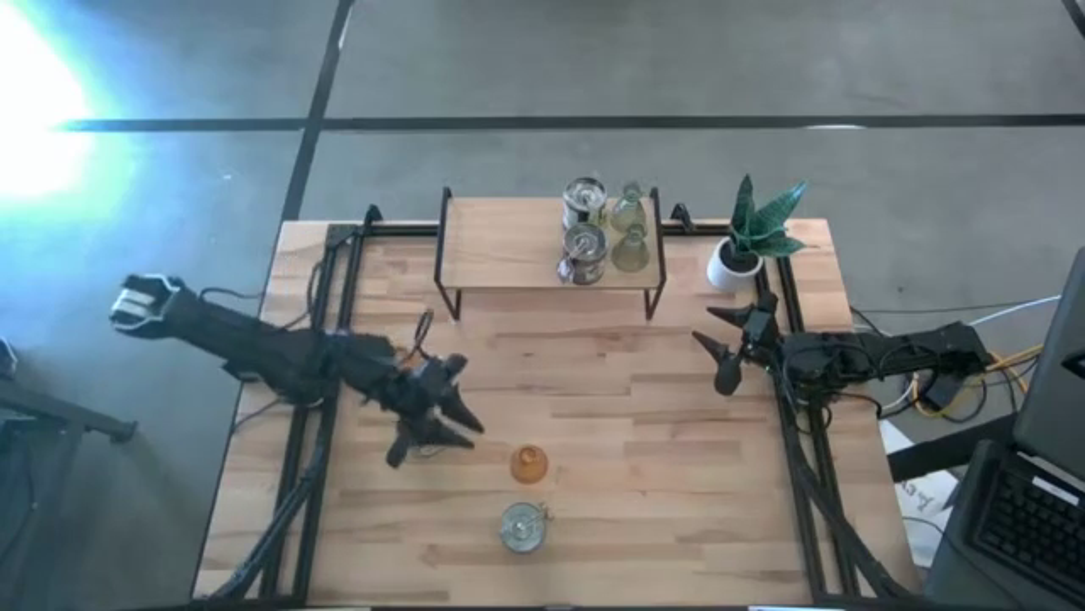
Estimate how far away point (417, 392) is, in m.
0.707
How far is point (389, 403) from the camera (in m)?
0.747
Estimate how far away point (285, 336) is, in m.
0.739
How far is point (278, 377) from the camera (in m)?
0.888
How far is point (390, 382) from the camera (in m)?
0.745
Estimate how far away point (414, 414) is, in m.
0.744
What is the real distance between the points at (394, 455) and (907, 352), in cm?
78.3
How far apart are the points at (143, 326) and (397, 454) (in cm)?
37.8
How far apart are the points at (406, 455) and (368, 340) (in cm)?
17.4
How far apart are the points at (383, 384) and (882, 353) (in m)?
0.750
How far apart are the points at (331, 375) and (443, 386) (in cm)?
15.5
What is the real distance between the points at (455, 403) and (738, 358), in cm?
47.1
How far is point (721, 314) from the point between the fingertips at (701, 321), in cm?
3.7
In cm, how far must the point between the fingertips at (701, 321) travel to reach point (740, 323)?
6.6
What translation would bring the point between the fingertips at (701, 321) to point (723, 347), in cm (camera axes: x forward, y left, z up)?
-5.8, -2.0, -4.1
